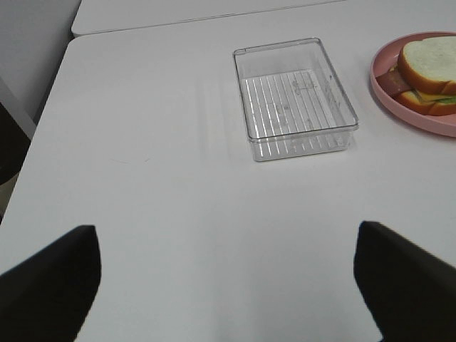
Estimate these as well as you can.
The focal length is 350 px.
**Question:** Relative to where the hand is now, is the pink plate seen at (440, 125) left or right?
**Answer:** Right

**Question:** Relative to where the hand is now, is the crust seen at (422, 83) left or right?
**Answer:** Right

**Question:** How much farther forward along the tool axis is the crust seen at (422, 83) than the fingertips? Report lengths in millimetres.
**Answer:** 351 mm

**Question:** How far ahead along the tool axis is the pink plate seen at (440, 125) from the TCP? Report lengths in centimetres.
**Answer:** 30.6 cm

